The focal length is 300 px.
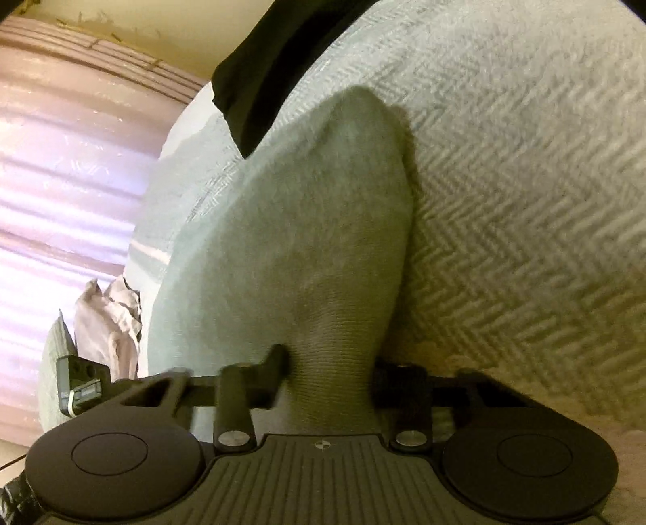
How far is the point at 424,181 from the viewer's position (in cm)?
16.1

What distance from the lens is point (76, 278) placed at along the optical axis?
1401 mm

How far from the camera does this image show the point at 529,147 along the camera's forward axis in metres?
0.108

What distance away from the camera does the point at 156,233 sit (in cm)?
76.5

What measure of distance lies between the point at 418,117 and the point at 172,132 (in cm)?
111.0

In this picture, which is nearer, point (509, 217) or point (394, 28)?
point (509, 217)

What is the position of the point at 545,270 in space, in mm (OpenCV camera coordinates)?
(97, -2, 101)

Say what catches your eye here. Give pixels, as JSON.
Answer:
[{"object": "grey pants", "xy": [307, 226]}]

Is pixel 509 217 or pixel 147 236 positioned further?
pixel 147 236

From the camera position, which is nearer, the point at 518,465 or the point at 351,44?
the point at 518,465

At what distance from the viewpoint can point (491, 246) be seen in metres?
0.125

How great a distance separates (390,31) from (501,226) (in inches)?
9.01

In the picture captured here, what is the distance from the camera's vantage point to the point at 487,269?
126mm

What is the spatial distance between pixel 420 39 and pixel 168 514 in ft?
0.985

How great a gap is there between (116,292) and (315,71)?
36.07 inches

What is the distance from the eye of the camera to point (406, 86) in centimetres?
18.7

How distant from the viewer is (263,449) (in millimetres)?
57

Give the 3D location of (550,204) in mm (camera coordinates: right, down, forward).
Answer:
(101, -30, 100)
